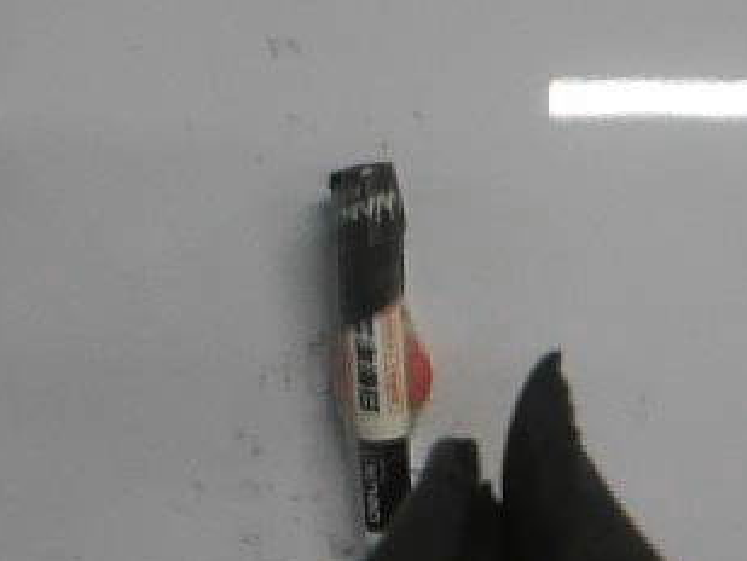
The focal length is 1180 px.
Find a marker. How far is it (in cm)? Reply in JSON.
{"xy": [383, 366], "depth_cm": 34.0}
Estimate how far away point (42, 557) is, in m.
0.369
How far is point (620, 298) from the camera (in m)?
0.366
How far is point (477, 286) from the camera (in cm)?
36.5
